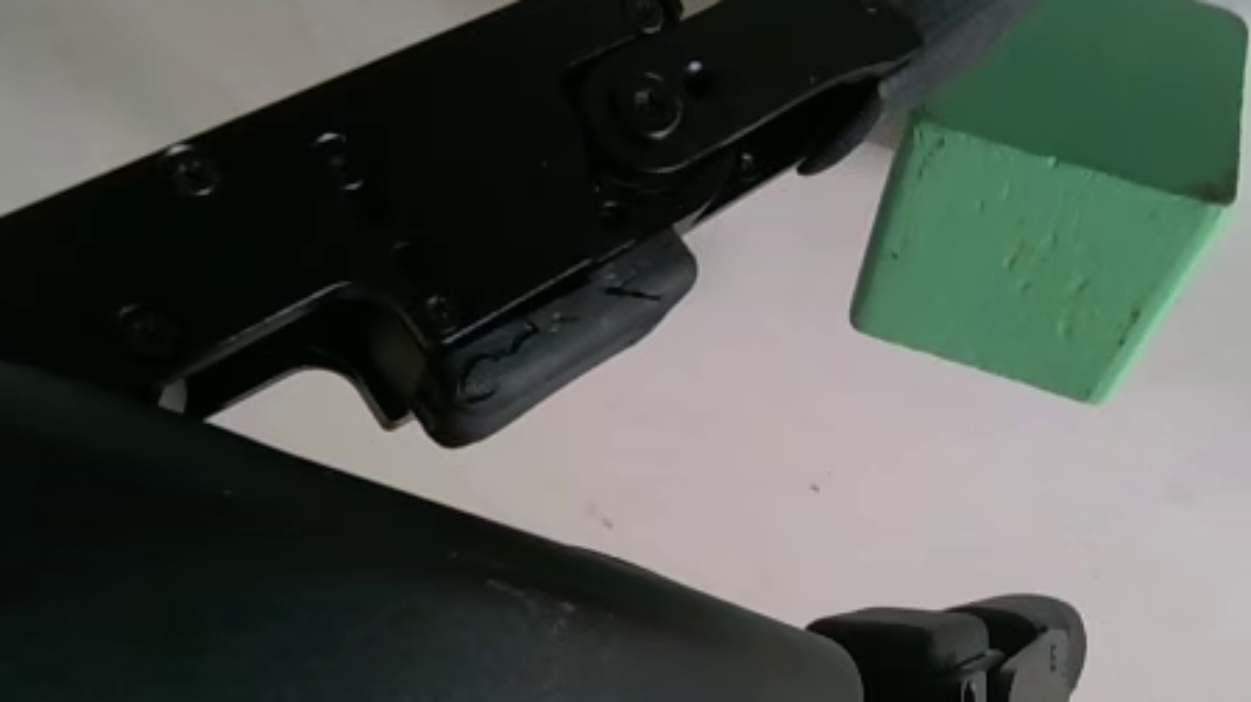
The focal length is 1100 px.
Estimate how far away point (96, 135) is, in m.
0.297
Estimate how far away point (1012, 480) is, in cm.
30.3
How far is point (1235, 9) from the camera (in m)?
0.176
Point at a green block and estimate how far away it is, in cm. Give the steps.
Position in the image: (1051, 185)
Edge pixels: (905, 128), (1216, 226)
Size in the image = √((1216 − 905)² + (226 − 128)²) = 326 px
Real size ≈ 4.6 cm
Depth = focal length × real size / size in the image = 1100 × 4.6 / 326 = 15.5 cm
